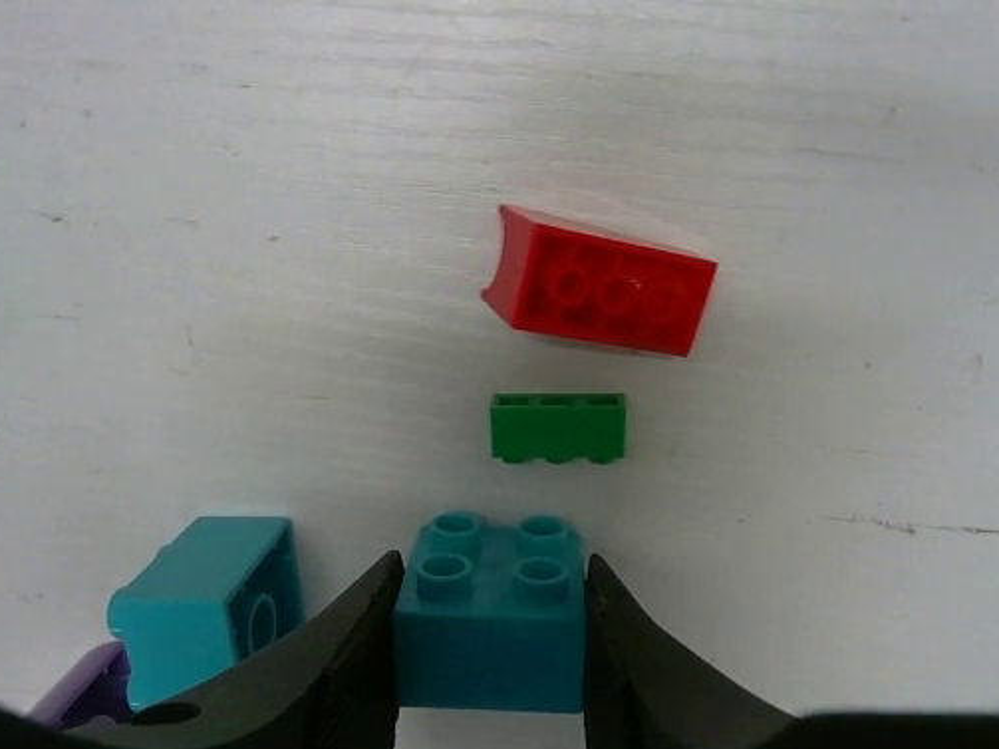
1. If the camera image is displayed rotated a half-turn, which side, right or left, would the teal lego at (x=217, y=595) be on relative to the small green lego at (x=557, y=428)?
Right
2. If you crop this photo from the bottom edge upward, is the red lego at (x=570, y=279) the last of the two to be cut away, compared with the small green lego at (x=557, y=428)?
Yes
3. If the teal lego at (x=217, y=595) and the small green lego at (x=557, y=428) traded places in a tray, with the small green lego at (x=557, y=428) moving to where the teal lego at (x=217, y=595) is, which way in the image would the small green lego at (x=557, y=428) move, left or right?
Left
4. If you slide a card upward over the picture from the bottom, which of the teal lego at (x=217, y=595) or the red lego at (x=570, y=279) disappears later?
The red lego
